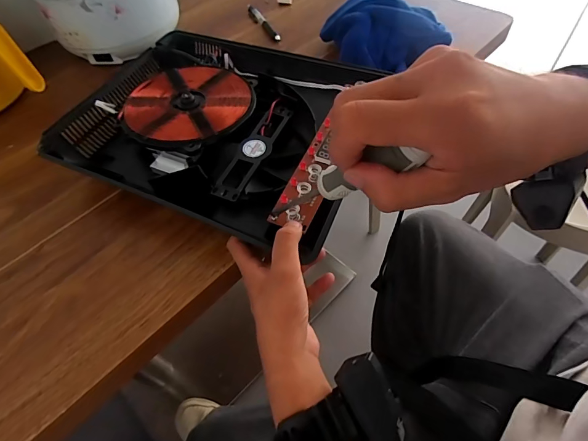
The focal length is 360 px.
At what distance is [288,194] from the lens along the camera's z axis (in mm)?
348

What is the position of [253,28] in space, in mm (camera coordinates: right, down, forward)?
(-72, -347, 641)

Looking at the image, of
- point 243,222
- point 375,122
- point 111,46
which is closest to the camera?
point 375,122

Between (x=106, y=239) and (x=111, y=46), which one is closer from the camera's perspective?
(x=106, y=239)

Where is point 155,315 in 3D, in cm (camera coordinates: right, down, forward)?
(-12.6, 8.6, 32.4)

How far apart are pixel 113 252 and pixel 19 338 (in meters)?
0.11

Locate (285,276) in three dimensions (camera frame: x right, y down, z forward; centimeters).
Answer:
(-0.7, 4.5, 28.6)

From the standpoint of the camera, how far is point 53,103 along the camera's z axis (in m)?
0.53

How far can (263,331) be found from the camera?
0.28 m

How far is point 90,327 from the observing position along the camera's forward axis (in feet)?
1.06

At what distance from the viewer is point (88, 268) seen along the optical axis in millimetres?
360

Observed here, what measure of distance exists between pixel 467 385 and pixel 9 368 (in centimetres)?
46.9

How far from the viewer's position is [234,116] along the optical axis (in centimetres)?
41.6

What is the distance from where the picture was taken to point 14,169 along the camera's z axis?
45.1 cm

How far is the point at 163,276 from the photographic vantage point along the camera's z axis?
348mm

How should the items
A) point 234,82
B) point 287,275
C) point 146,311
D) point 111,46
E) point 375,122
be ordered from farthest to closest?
1. point 111,46
2. point 234,82
3. point 146,311
4. point 287,275
5. point 375,122

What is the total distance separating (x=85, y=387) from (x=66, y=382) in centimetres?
1.9

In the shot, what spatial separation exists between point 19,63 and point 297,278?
513 mm

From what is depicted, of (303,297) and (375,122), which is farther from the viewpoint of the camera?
(303,297)

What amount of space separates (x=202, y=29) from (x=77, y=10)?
8.53 inches

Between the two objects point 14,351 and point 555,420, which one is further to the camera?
point 555,420

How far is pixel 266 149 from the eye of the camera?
1.282ft

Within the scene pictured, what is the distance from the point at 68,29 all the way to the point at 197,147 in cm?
34.8
